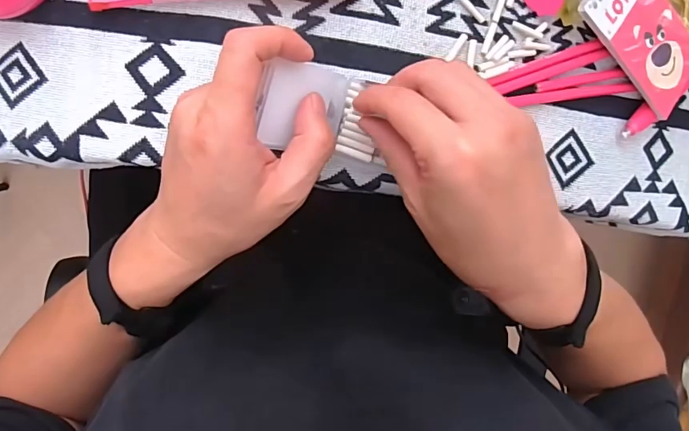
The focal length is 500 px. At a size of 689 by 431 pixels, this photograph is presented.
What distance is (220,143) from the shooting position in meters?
0.233

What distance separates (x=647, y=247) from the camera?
1126 mm

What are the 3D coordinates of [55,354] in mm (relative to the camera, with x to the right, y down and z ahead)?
(-200, 102, 297)

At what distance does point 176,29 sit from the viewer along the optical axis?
0.958 ft

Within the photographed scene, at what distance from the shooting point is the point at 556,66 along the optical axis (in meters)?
0.340

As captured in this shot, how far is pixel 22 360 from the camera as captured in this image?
300 mm

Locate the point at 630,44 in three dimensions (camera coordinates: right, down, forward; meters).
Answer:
(0.224, -0.126, 0.320)

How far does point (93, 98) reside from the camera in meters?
0.289

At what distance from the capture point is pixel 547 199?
0.256m

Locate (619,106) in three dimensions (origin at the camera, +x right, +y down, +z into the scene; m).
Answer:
(0.228, -0.084, 0.354)

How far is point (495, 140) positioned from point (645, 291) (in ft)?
3.779

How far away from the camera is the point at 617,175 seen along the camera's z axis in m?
0.368

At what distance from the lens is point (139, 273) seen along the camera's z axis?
11.15 inches
